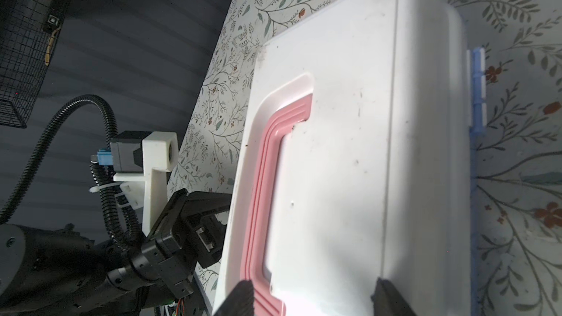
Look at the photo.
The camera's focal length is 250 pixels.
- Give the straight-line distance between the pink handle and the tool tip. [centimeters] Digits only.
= 6.3
